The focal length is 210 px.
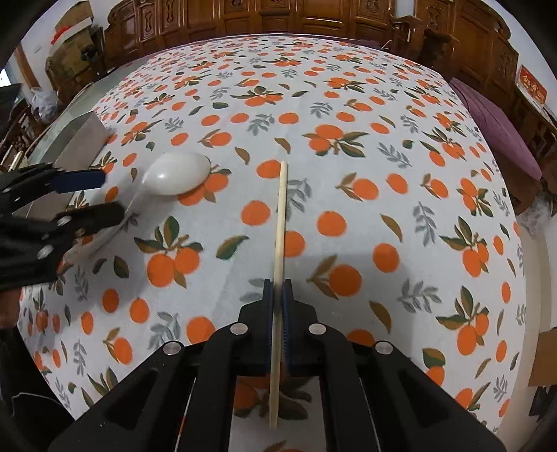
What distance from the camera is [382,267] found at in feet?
0.432

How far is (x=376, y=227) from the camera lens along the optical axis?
0.144 meters

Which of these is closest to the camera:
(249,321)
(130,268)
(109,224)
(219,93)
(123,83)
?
(249,321)

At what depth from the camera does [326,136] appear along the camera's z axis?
18.5 cm

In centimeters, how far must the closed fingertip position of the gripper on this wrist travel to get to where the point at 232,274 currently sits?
3.3

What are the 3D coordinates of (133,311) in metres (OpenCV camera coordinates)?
(-0.107, 0.057, 0.126)

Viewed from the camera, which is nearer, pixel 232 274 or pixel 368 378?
pixel 368 378

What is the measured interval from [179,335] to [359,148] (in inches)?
8.28

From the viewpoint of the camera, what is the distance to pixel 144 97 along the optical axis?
0.272 meters

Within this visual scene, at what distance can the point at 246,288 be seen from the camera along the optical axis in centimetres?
13.2

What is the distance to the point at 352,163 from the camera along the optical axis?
0.556 ft

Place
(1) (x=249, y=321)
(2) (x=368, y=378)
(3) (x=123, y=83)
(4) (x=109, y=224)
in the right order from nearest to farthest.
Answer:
(2) (x=368, y=378), (1) (x=249, y=321), (4) (x=109, y=224), (3) (x=123, y=83)

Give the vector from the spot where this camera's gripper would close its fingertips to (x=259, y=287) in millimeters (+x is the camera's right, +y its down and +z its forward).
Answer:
(-12, -3, 2)

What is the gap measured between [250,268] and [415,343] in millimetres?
124

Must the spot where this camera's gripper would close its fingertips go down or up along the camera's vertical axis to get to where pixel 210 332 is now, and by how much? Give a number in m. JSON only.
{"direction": "down", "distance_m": 0.025}

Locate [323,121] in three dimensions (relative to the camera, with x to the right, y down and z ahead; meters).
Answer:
(0.048, -0.117, 0.196)

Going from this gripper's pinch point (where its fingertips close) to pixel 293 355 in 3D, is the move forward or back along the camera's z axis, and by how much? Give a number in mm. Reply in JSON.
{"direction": "back", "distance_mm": 58}

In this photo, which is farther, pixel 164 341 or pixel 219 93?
pixel 219 93

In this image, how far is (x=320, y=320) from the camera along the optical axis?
12.1 cm

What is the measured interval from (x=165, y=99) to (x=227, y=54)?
0.198 meters

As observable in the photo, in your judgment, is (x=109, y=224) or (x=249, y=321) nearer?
(x=249, y=321)

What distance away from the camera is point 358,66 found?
27.3 cm

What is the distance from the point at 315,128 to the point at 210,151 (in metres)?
0.105

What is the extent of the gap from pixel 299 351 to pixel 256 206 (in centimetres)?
10.9

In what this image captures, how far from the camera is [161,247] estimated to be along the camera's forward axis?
0.147 meters

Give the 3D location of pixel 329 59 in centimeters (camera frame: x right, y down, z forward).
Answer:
(9.6, -32.0, 28.5)

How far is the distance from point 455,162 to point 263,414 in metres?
0.296
